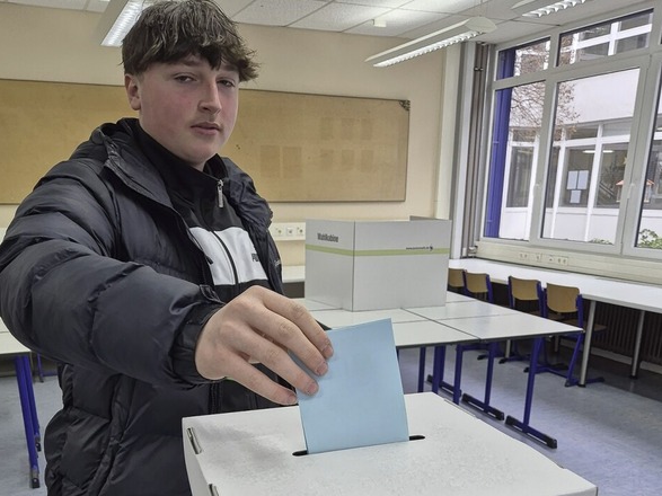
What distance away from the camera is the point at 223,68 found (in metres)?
0.81

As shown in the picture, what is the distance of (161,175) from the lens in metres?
0.83

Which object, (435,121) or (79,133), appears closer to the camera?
(79,133)

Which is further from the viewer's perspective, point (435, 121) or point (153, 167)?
point (435, 121)

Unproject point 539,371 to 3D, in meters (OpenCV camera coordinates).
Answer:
(1.71, 1.01, 3.97)

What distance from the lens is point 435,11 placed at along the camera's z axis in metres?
4.22

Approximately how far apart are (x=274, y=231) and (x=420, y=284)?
2133mm

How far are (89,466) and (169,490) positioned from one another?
0.12 m

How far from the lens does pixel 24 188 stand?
4.02 metres

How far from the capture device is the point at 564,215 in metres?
4.91

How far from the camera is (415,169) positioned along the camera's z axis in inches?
211

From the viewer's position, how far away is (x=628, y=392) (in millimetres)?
3689

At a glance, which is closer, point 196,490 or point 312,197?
point 196,490

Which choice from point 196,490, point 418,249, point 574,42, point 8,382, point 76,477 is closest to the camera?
point 196,490

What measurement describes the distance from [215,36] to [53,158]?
156 inches

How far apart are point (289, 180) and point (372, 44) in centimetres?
172

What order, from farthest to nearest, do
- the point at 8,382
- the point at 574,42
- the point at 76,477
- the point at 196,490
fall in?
the point at 574,42
the point at 8,382
the point at 76,477
the point at 196,490

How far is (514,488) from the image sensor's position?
52 cm

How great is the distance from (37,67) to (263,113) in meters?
1.91

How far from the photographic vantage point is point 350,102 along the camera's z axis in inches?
195

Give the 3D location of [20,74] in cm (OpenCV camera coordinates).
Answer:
(-255, -142, 391)

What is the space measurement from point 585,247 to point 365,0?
3012mm

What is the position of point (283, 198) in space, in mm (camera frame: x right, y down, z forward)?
(-472, -489, 4786)
